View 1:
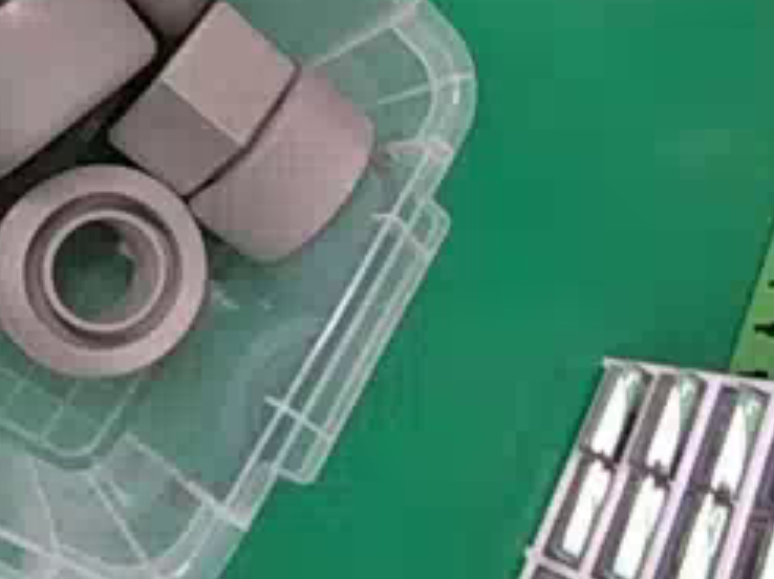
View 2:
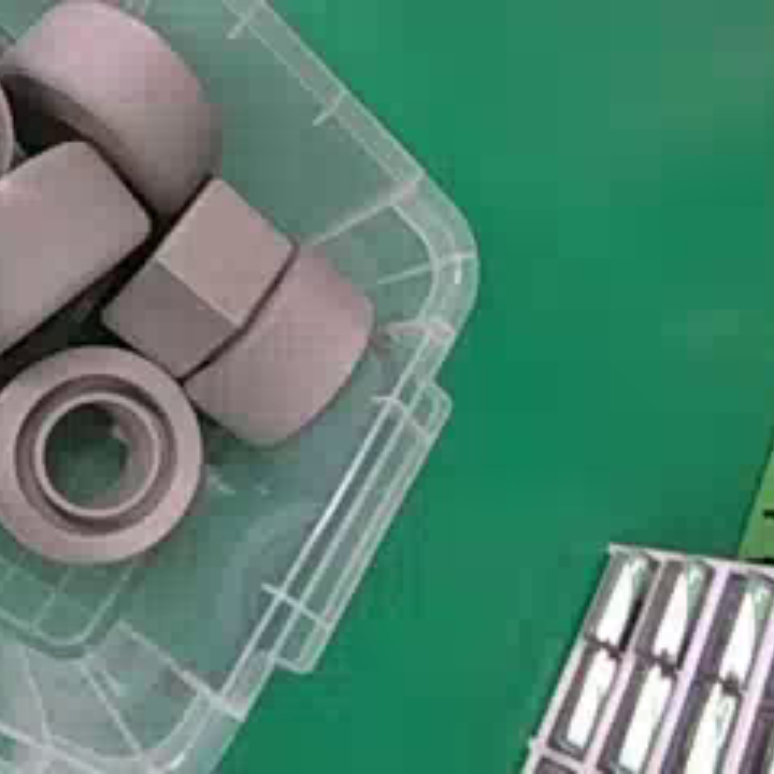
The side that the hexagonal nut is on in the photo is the left.
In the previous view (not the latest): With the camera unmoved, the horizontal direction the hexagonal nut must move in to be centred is right.
